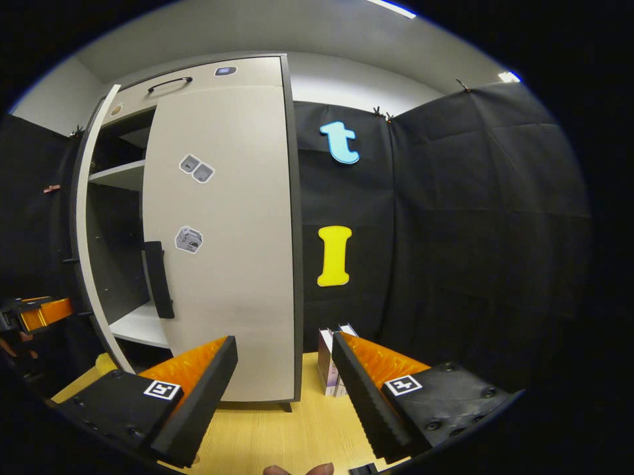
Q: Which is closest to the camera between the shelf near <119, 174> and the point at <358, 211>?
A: shelf near <119, 174>
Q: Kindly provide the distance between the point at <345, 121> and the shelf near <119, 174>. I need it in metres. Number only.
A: 1.124
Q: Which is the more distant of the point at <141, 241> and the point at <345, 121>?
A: point at <345, 121>
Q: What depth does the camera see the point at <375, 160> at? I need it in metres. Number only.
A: 1.093
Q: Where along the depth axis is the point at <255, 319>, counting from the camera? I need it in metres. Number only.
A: 0.335
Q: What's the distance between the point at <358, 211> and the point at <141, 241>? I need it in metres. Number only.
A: 0.986
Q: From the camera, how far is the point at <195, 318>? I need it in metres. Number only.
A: 0.303
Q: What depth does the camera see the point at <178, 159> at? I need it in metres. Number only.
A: 0.279
